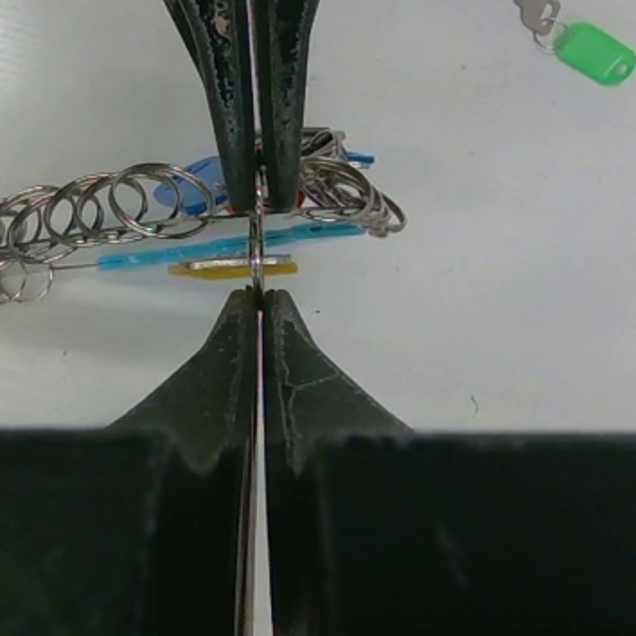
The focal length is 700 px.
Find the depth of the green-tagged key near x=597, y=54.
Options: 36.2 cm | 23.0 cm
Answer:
36.2 cm
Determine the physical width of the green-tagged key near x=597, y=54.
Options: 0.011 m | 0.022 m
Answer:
0.022 m
